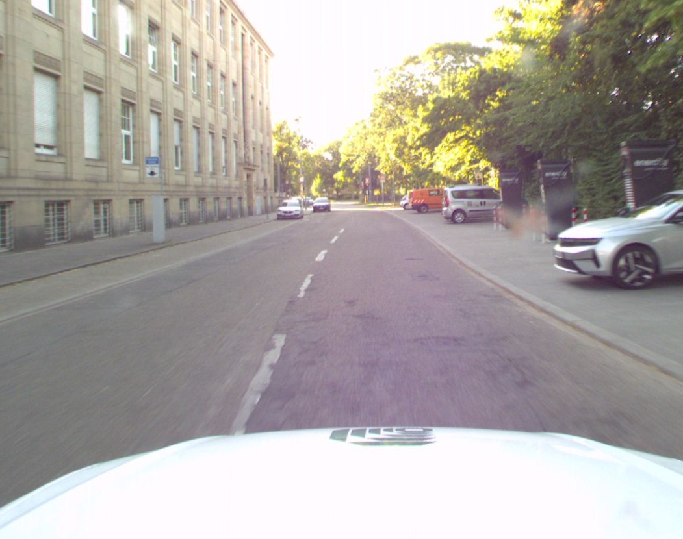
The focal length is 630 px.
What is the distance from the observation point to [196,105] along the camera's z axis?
3655 centimetres

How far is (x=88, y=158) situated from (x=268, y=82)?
3869cm

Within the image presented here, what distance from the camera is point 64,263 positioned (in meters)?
16.4

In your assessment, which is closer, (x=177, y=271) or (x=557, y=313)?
(x=557, y=313)

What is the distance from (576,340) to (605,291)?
9.55ft

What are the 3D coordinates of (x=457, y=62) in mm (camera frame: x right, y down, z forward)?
(12108, -21212, 62501)

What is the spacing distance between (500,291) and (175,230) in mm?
24635

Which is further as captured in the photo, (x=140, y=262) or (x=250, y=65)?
(x=250, y=65)

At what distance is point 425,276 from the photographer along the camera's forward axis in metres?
12.3

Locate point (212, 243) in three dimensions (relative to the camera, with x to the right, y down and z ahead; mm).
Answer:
(-4659, -1035, 23595)

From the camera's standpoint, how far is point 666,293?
8.79m

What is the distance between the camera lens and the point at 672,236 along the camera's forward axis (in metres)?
9.10

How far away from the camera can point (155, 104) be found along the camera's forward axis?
30.1m

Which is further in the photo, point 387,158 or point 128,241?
point 387,158

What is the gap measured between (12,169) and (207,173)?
65.9 feet

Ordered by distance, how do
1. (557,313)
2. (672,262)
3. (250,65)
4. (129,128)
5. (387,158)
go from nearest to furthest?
1. (557,313)
2. (672,262)
3. (129,128)
4. (250,65)
5. (387,158)

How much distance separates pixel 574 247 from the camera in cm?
970

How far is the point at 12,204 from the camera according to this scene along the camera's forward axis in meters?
18.4

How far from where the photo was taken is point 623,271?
30.3 ft

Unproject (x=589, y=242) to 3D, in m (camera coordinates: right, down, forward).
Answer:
(3.78, -0.43, 9.40)

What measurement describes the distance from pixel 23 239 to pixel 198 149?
19812 millimetres

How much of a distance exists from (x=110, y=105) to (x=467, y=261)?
16991 mm

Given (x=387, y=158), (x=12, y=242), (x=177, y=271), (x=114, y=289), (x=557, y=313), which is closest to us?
(x=557, y=313)
